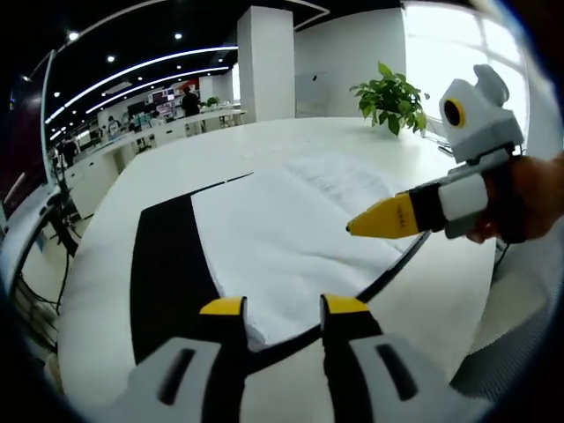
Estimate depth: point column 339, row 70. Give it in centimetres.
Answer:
about 226.2 cm
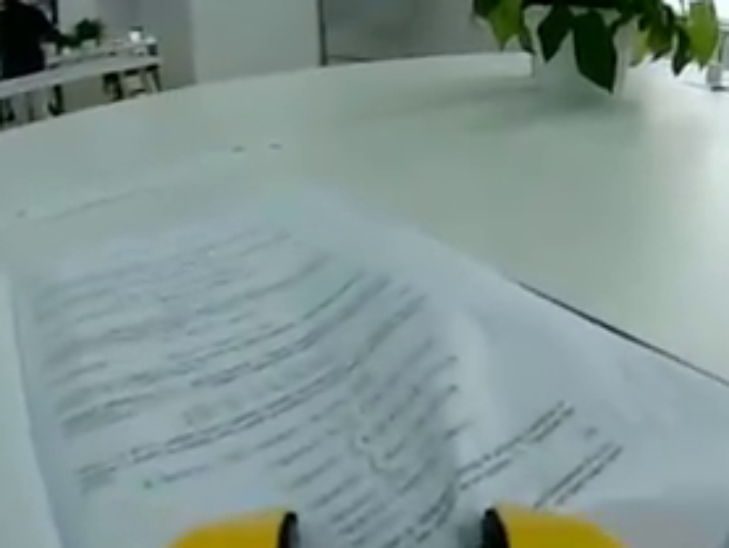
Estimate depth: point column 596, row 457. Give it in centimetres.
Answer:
about 12.9 cm
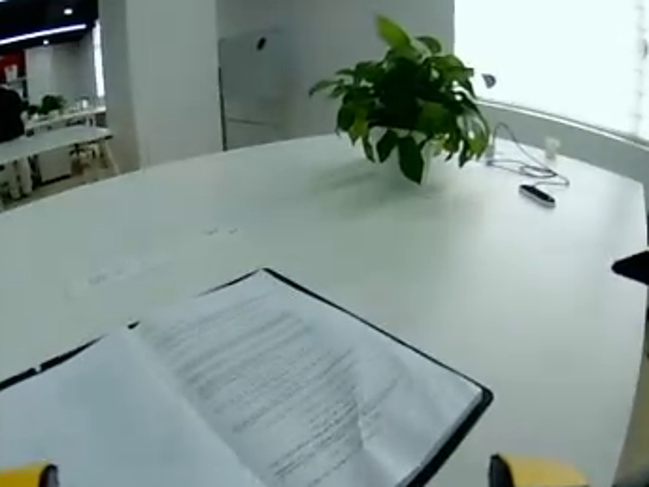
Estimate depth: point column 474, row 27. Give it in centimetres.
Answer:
about 207.3 cm
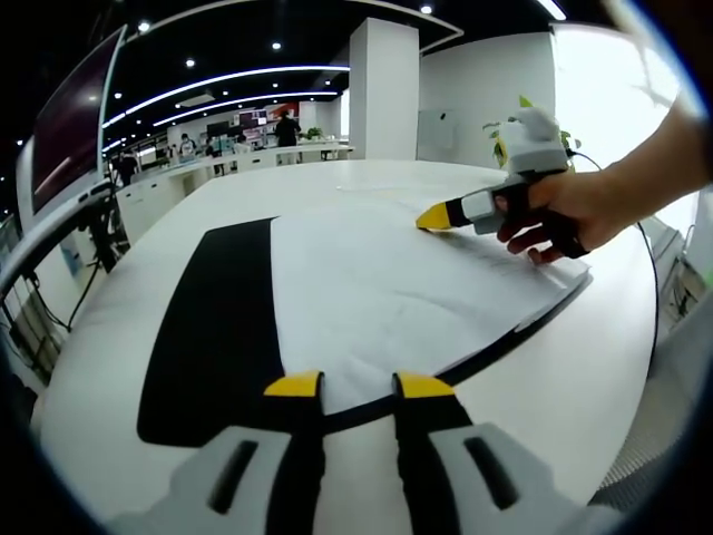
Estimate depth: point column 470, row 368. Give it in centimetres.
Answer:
about 12.5 cm
